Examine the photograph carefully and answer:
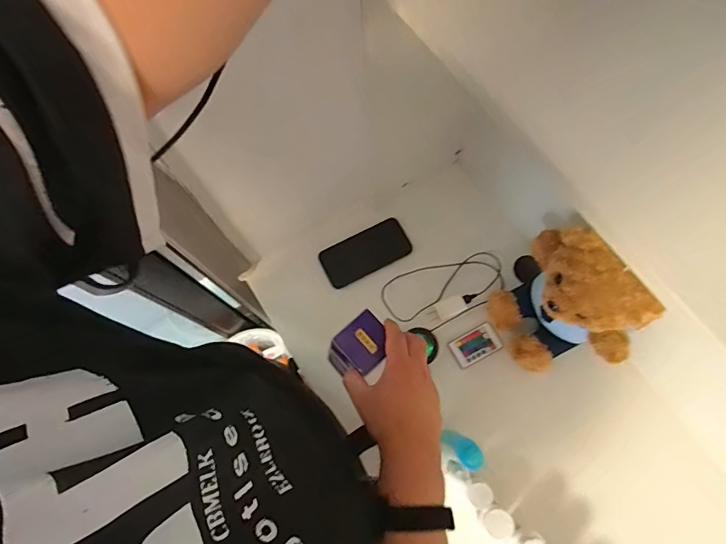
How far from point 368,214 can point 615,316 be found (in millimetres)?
437

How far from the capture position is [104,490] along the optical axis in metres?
0.205

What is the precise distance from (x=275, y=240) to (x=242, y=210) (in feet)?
0.367

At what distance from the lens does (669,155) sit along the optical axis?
1.784 ft

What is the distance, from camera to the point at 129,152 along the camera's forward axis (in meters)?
0.272

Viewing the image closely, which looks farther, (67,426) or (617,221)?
(617,221)

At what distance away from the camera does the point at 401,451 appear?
0.433 m

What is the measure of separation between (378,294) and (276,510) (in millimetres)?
500

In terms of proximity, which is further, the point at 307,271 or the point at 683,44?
the point at 307,271

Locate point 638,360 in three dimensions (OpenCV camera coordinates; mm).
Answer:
(424, 135, 674)

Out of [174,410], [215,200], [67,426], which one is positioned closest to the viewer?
[67,426]

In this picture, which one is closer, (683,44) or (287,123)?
(683,44)

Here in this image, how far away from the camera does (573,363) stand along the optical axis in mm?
719

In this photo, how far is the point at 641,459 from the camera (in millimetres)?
688

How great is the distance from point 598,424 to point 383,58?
639 millimetres

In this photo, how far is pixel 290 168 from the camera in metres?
0.670

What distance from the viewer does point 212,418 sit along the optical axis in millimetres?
294

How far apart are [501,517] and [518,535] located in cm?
3.0

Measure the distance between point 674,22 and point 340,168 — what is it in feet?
1.503

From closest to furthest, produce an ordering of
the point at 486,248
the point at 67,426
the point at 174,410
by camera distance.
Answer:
the point at 67,426 → the point at 174,410 → the point at 486,248

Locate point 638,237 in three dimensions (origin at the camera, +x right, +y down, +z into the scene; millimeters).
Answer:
(396, -50, 631)

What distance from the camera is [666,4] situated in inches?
16.80

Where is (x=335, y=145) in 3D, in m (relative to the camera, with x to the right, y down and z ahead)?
(-0.043, -0.193, 0.670)
